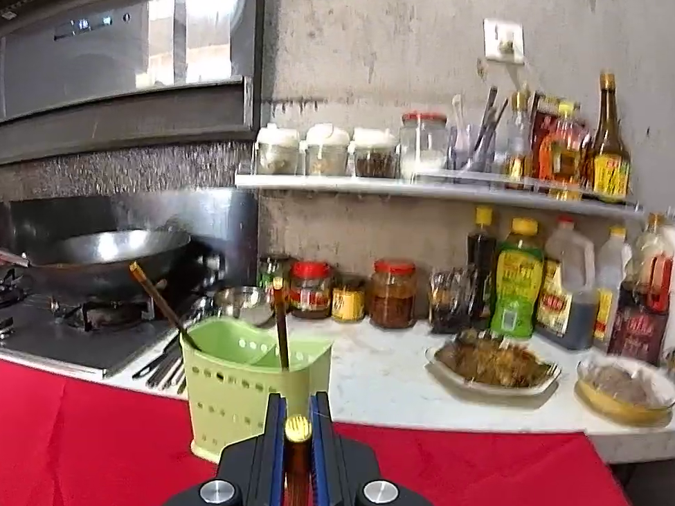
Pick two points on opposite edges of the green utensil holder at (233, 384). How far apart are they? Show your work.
Physical span ≈ 14.9 cm
Edge pixels: (184, 392), (329, 377)
Span in the image = √((329 - 184)² + (392 - 377)²) = 146 px
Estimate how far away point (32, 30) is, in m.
0.814
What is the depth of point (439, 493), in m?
0.379
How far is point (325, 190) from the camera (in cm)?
83.7
